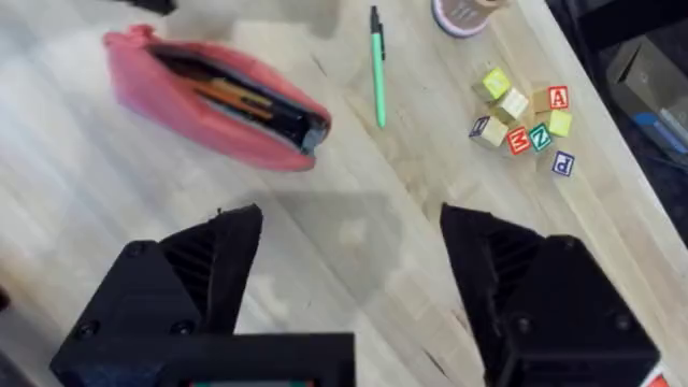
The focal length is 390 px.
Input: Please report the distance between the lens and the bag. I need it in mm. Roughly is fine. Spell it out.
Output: Three hundred sixty-three millimetres
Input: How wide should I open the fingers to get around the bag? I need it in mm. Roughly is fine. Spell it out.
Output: One hundred millimetres
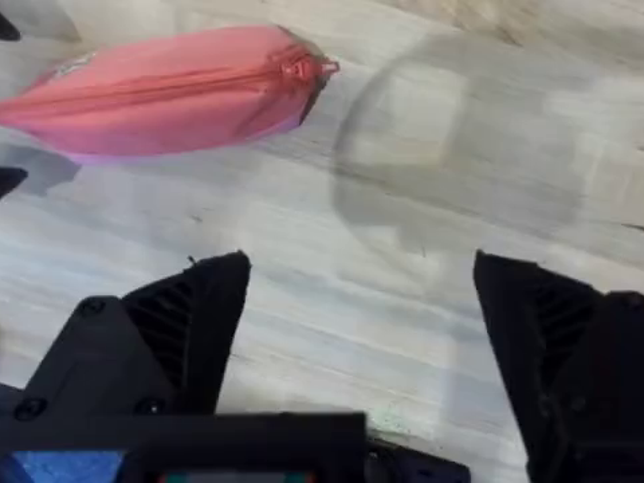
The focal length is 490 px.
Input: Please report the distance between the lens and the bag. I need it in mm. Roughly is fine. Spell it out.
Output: Three hundred twenty-two millimetres
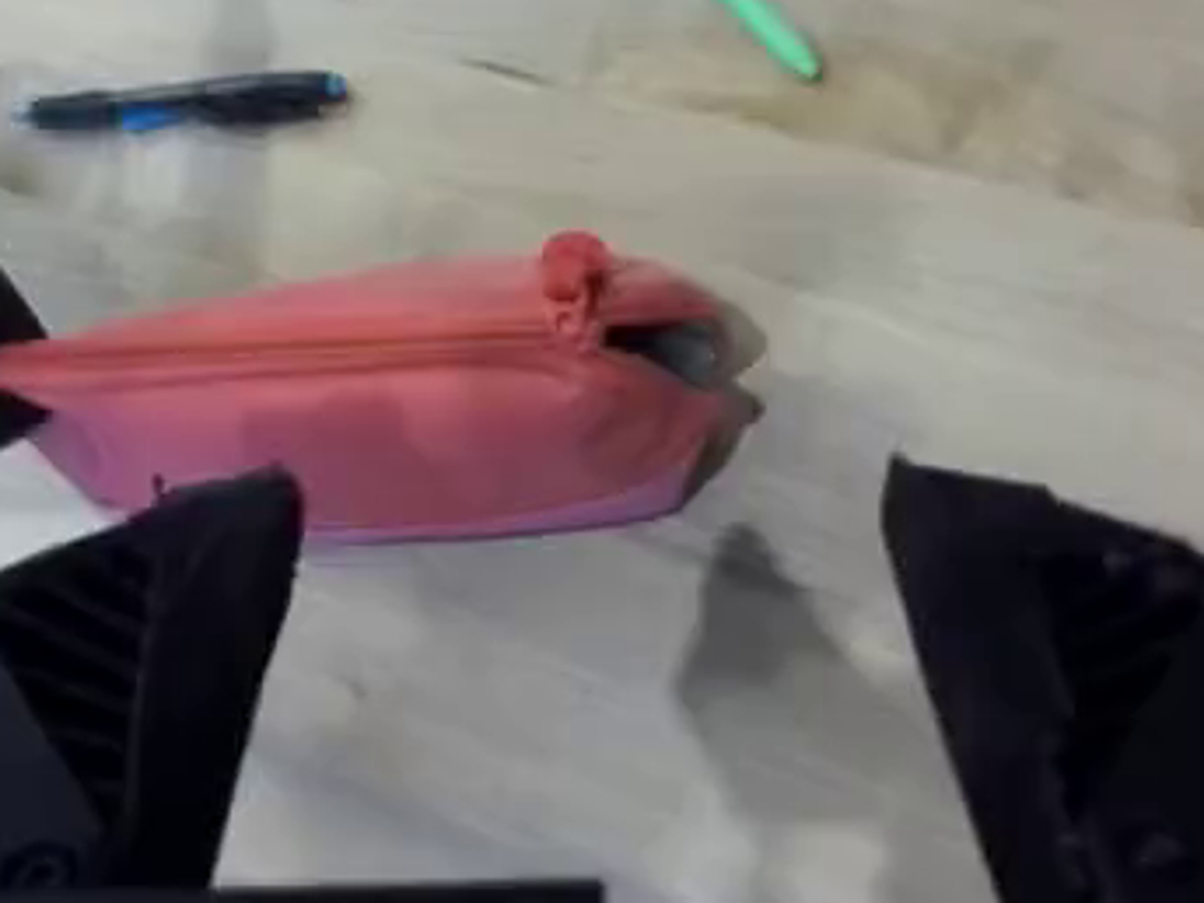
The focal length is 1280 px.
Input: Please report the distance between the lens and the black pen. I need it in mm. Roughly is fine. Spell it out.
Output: Four hundred sixty-three millimetres
